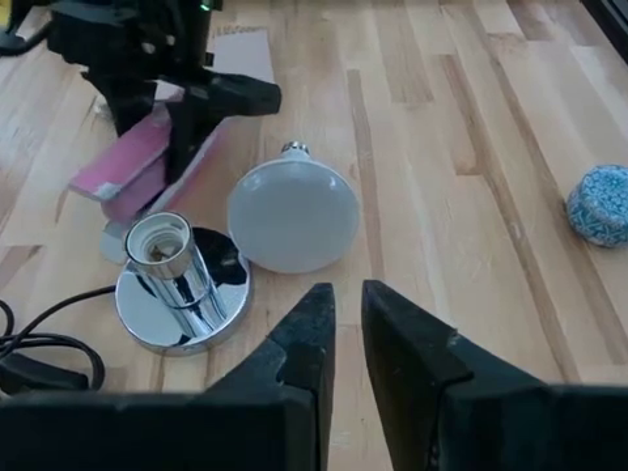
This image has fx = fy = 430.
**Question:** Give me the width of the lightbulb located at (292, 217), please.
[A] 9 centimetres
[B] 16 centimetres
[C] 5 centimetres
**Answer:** A

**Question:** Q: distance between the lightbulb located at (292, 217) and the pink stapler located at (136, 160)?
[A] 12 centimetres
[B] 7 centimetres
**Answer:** A

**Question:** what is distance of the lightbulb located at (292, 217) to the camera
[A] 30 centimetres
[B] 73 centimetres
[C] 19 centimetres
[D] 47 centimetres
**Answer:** A

